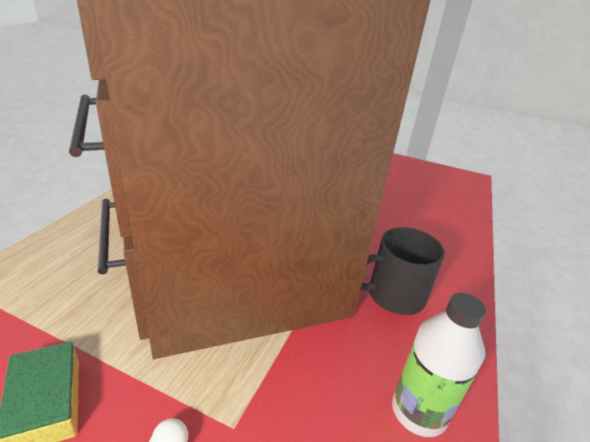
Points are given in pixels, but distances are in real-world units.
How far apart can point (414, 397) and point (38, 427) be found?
1.137 ft

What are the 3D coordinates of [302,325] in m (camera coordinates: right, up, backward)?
(0.010, -0.132, -0.522)

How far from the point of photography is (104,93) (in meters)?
0.33

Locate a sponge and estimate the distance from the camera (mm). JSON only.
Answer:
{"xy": [39, 399], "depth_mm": 382}

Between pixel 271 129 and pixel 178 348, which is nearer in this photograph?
pixel 271 129

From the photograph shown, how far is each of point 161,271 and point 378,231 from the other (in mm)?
423

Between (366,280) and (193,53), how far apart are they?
41.8 cm

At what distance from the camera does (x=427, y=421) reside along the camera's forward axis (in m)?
0.41

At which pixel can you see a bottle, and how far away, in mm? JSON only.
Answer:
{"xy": [441, 367], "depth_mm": 366}

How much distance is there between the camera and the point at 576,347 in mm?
1425

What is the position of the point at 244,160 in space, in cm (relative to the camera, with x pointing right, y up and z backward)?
(-4.4, 5.3, -36.3)

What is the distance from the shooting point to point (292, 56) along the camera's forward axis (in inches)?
12.79

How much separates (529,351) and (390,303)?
43.79 inches

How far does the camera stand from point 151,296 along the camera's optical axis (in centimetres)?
41.5

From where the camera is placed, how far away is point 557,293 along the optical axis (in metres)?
1.65

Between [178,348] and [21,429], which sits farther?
[178,348]

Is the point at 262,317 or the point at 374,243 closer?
the point at 262,317

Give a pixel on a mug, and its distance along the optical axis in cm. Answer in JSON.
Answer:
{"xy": [402, 277], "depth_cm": 52.7}

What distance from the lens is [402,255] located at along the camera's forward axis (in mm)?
604

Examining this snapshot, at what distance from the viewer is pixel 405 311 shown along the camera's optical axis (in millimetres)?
557
